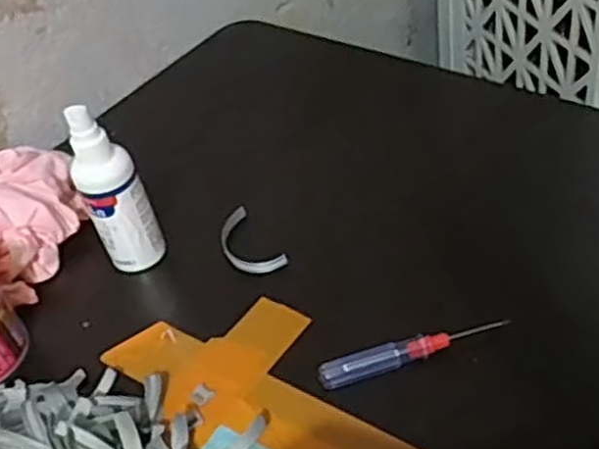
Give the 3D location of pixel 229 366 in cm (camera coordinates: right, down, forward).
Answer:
(-4.3, 9.0, 47.2)

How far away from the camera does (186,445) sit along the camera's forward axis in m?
0.422

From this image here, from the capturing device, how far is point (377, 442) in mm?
413

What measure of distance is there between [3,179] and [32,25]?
14.8 cm

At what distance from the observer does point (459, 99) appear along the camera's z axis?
0.715 m

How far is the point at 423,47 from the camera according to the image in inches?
44.92

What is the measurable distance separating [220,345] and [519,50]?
0.582 m

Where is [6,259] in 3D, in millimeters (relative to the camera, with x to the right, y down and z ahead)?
(-201, 24, 535)

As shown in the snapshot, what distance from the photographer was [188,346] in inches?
19.11

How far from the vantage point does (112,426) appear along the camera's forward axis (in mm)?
420

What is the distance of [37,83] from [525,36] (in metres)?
0.539

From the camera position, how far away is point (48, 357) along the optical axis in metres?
0.536

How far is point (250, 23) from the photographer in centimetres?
79.6

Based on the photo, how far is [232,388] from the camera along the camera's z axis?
46.3 cm

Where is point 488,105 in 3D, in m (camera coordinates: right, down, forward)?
(0.184, -0.116, 0.694)

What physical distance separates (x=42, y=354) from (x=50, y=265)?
0.064 meters

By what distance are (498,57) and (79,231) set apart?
58.8cm
